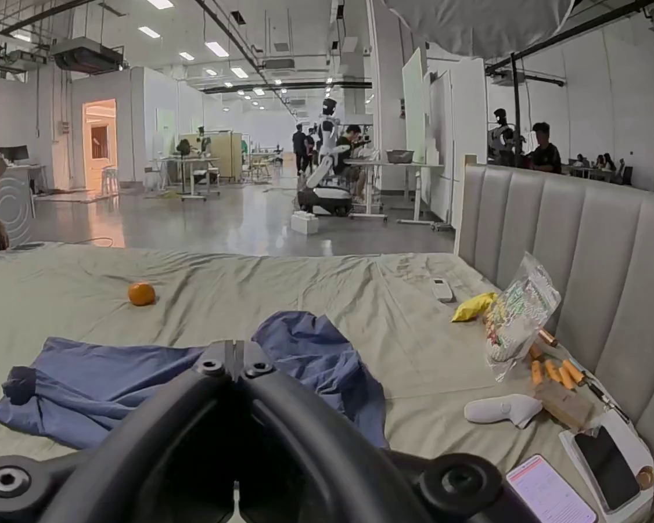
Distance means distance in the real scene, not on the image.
The distance from point x=223, y=332 to point x=87, y=8 is eight hundred thirty-eight centimetres.
Point x=191, y=96 sits six hundred fifty-four centimetres from the camera.
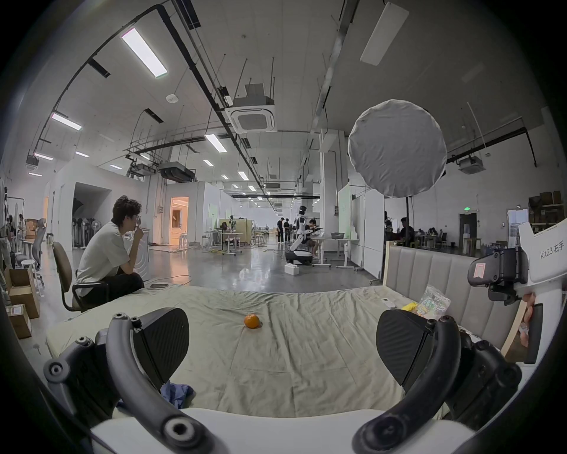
The distance from point x=296, y=234 to point x=305, y=95 is four hundred thirty-eight centimetres.
Point x=174, y=106 sits four hundred six centimetres from the camera.
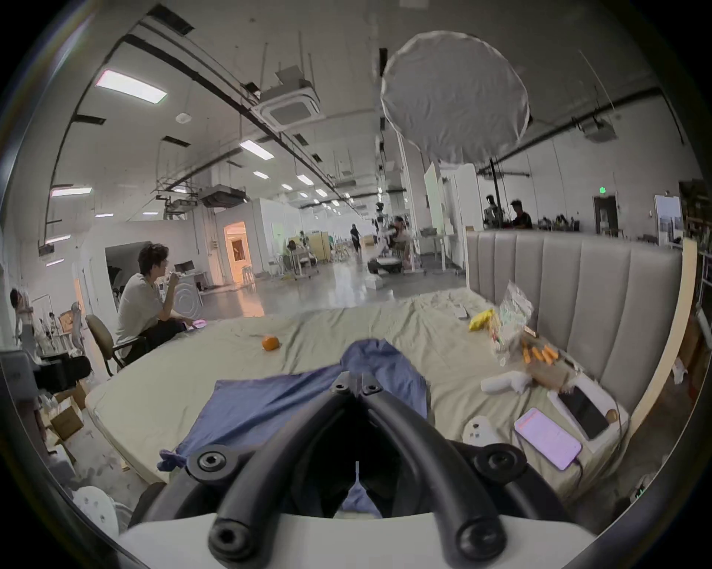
The distance from point x=225, y=136 to point x=376, y=122 is four hundred ninety-seven centimetres.
Point x=376, y=276 sits three hundred fifty centimetres from the camera.
